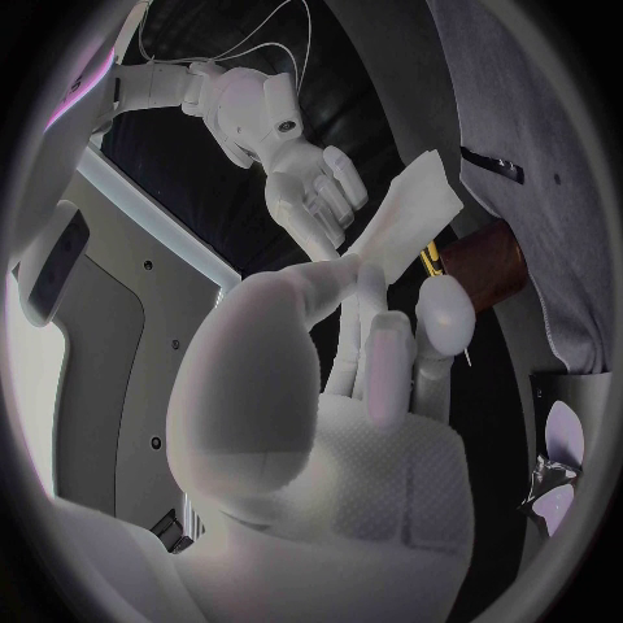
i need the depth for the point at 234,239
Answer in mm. approx. 1191 millimetres
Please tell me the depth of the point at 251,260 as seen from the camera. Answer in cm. approx. 133.3 centimetres
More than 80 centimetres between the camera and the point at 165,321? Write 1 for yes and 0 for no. 1
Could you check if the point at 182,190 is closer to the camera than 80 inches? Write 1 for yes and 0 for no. 1
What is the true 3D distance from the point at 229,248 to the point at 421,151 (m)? approx. 1.325 metres
